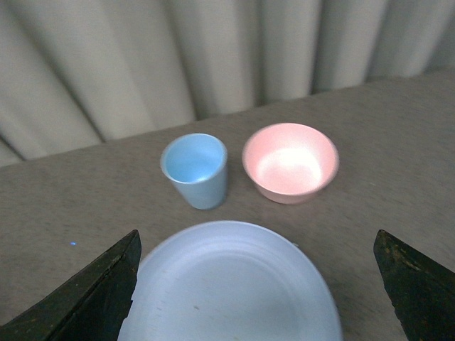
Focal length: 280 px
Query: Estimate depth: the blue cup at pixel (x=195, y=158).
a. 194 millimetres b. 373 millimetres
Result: b
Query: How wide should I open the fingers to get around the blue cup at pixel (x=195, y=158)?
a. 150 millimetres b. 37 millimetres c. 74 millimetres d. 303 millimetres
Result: c
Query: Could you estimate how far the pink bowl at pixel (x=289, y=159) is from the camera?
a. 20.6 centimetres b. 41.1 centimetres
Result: b
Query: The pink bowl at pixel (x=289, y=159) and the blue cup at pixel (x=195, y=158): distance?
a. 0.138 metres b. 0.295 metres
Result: a
